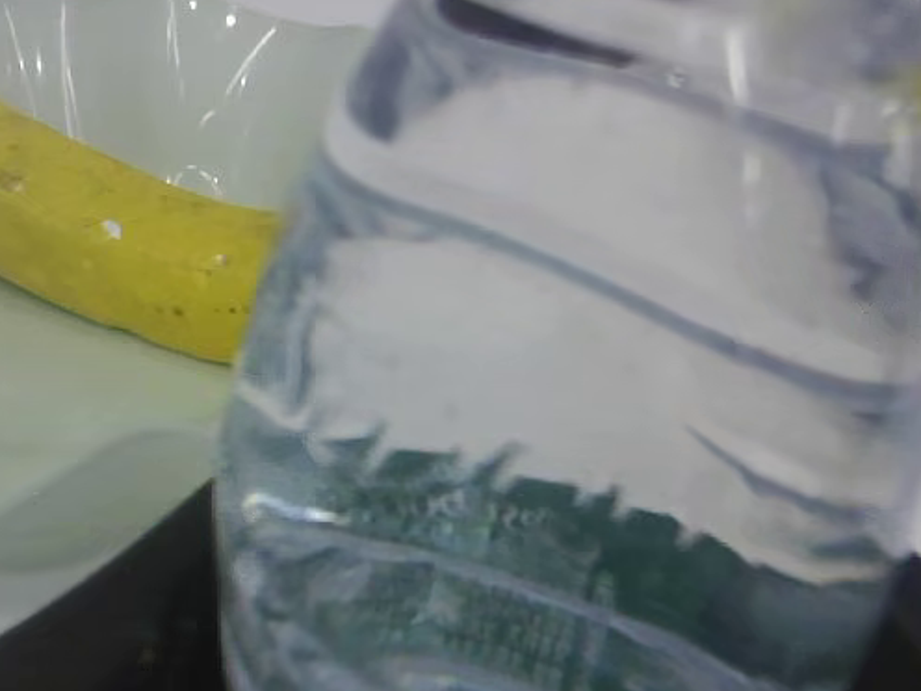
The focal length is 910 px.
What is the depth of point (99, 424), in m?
0.217
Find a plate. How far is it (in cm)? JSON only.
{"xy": [54, 430], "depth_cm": 21.3}
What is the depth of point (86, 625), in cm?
8.0
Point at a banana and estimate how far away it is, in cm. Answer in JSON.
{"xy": [153, 259], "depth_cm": 22.9}
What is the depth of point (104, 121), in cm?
29.1
